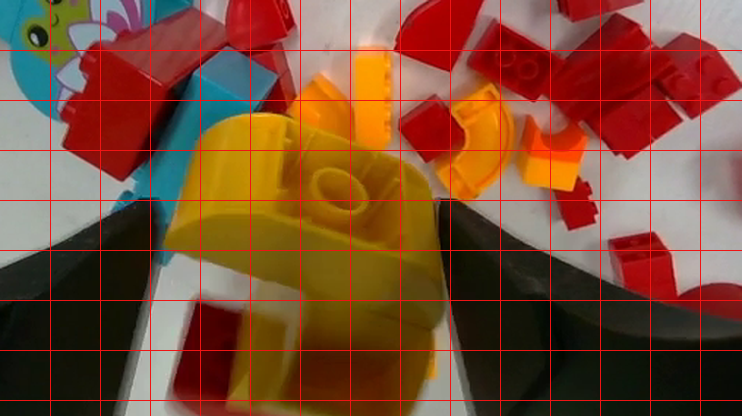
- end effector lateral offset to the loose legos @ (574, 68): Right: 8 cm
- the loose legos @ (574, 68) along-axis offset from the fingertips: 5 cm
